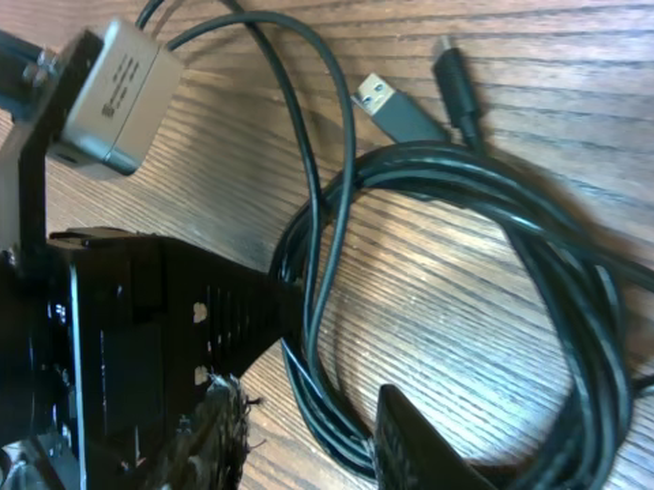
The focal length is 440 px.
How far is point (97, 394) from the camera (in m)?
0.112
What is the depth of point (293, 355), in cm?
19.8
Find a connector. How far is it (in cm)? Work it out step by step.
Position in the image: (399, 117)
Edges: (386, 132), (415, 101)
Span in the image = sqrt((415 - 386)^2 + (132 - 101)^2) = 42 px
Real span: about 1.4 cm
Depth = focal length * real span / span in the image = 440 * 1.4 / 42 = 14.7 cm
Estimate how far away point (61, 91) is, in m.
0.124
